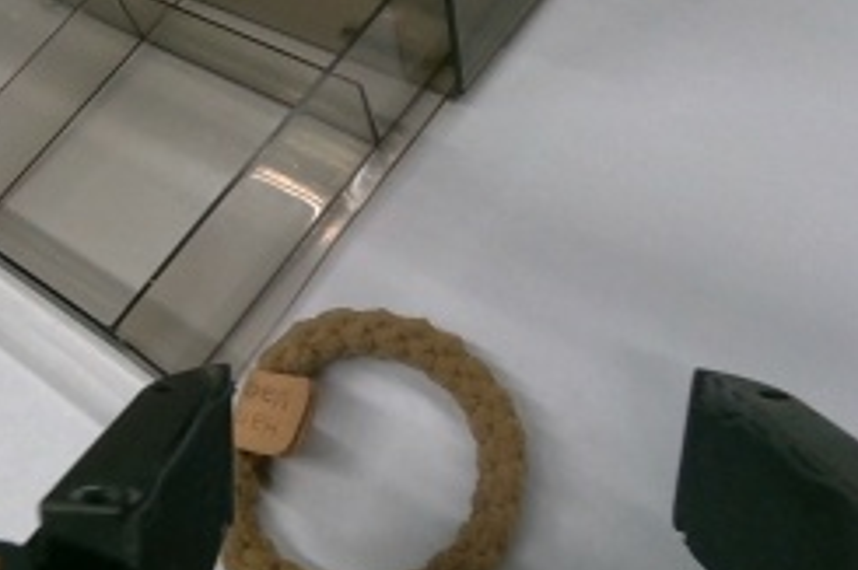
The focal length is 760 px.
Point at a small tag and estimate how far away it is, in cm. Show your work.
Location: (274, 403)
Opposite edges: (266, 452), (279, 376)
Apparent span = sqrt((279 - 266)^2 + (452 - 376)^2) = 77 px
Actual span: about 1.3 cm
Depth = focal length * actual span / apparent span = 760 * 1.3 / 77 = 12.8 cm
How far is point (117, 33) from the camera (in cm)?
19.2
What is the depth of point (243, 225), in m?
0.16
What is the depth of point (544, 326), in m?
0.14
